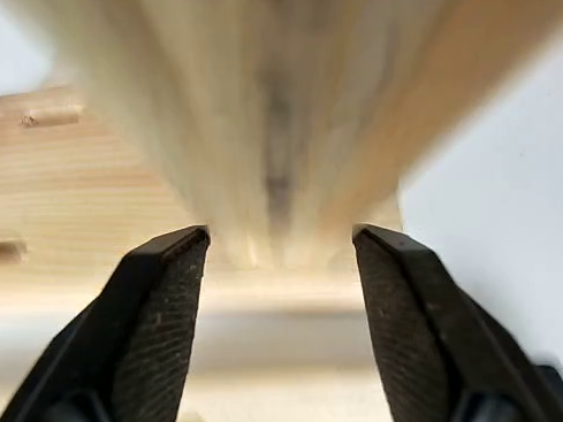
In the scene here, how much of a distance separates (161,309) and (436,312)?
51mm

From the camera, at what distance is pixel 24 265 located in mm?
154

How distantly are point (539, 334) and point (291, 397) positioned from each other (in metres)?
0.098

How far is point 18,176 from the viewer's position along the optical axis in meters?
0.179

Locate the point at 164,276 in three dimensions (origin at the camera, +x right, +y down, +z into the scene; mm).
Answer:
(-24, 13, 69)

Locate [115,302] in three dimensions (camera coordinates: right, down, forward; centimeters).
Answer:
(-3.0, 1.7, 6.2)

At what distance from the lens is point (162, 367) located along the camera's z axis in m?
0.068

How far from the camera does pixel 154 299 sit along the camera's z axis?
65 mm

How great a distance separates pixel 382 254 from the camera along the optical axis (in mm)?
79

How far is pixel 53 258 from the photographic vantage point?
0.153 metres

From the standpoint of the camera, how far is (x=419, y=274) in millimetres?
69

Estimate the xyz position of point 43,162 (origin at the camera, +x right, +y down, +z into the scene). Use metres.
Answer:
(-0.127, -0.026, 0.181)

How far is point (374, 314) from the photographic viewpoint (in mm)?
84

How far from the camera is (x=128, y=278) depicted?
6.7 cm
